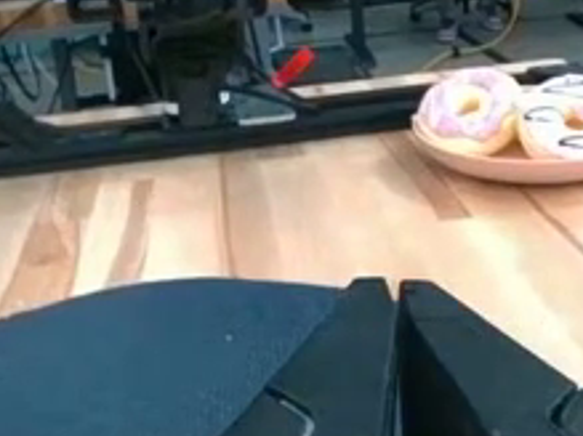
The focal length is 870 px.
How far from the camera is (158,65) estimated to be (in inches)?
28.95

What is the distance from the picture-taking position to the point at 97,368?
44.7 cm

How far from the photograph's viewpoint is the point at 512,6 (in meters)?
4.734

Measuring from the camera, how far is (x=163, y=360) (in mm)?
449

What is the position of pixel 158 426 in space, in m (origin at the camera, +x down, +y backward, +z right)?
(0.094, -0.398, -0.060)

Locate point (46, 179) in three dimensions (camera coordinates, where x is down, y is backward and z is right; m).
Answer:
(-0.033, -0.730, -0.204)

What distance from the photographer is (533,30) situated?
4.638 metres

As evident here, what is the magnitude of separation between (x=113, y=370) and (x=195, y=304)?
72mm

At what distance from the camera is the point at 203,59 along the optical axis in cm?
74.3

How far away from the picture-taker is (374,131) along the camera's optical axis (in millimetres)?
773

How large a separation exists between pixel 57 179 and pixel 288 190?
8.05 inches

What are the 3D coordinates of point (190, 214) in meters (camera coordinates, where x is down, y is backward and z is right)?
(-0.004, -0.633, -0.073)

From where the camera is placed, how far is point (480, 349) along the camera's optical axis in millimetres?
83

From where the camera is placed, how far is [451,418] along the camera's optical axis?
0.078m

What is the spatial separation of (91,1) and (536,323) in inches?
13.62

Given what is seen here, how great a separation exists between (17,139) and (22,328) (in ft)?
0.977

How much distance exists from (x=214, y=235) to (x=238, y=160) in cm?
15.0
